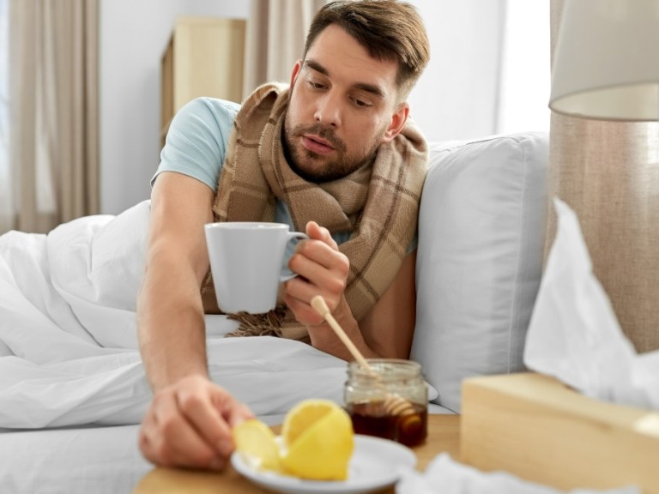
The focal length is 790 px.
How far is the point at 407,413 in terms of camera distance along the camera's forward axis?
32.7 inches

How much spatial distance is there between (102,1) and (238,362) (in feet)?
11.4

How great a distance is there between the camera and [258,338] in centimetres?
129

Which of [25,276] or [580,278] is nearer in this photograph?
[580,278]

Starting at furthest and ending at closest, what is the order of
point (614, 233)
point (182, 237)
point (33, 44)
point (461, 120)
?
1. point (33, 44)
2. point (461, 120)
3. point (182, 237)
4. point (614, 233)

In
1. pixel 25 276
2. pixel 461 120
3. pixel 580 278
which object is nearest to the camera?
pixel 580 278

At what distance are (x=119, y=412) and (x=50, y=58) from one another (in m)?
3.36

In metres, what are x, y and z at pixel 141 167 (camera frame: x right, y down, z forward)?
(-1.02, -0.43, 4.26)

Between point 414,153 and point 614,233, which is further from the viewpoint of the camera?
point 414,153

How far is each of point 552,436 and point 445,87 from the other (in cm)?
267

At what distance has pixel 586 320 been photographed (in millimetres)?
654

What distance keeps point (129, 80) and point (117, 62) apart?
110mm

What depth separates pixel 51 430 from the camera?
107 cm

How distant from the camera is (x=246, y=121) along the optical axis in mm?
1495

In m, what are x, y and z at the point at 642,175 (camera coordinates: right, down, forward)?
(0.42, -0.10, 1.06)

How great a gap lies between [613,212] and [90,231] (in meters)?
1.31

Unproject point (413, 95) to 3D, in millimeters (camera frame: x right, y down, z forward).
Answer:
(336, -609, 3166)

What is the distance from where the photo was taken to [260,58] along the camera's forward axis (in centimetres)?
340

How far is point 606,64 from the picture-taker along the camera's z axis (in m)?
0.72

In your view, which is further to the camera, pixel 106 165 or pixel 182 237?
pixel 106 165

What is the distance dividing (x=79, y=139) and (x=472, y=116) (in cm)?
208

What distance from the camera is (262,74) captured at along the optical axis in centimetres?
339

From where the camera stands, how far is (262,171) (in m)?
1.44
